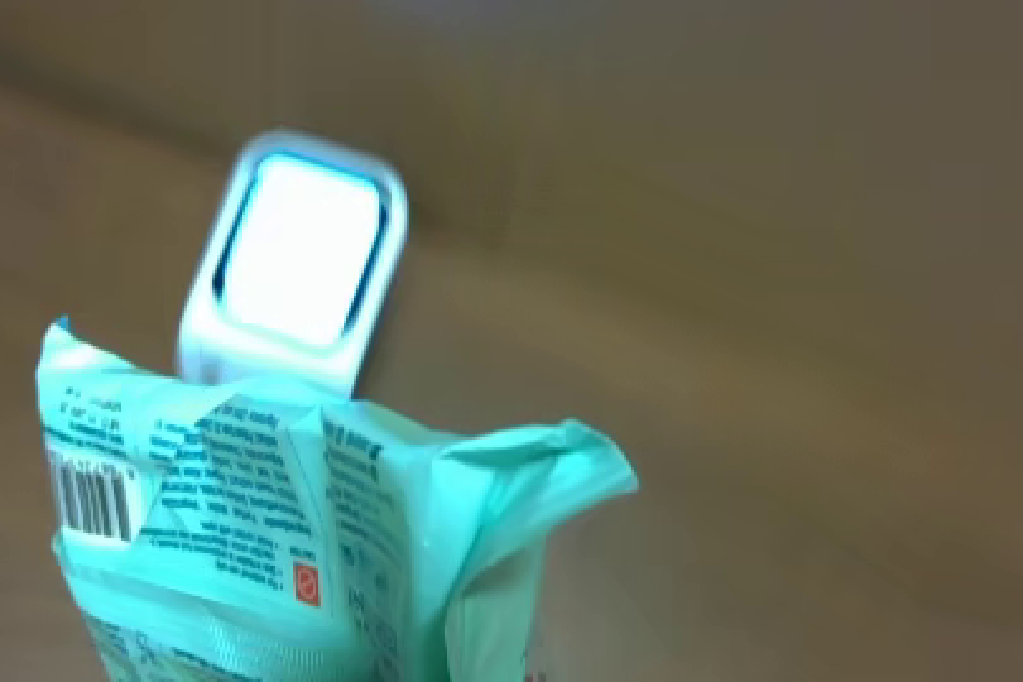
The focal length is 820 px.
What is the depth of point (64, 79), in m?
0.51
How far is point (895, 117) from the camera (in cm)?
41.8
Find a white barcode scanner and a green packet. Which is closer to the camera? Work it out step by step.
White barcode scanner: at (306, 241), depth ≈ 40.2 cm
Green packet: at (301, 539), depth ≈ 9.7 cm
Depths: 9.7 < 40.2
Answer: green packet
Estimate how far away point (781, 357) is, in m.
0.52
